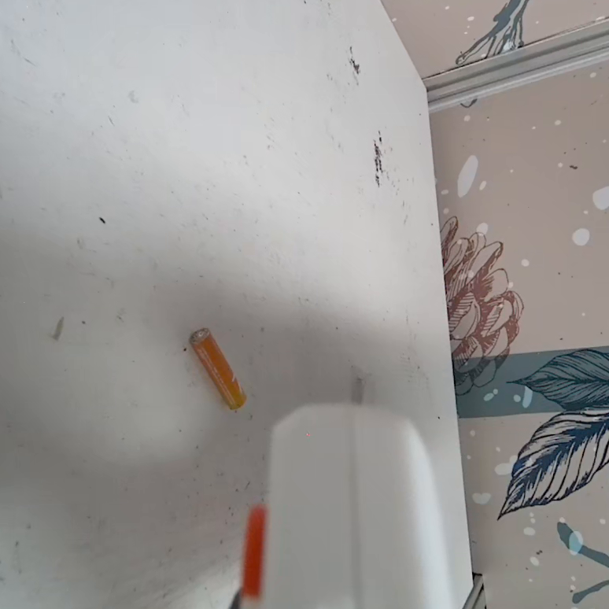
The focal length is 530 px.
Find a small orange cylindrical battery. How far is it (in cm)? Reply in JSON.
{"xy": [203, 342], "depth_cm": 25.1}
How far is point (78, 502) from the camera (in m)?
0.186
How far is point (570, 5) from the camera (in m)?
0.750
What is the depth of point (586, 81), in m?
0.803
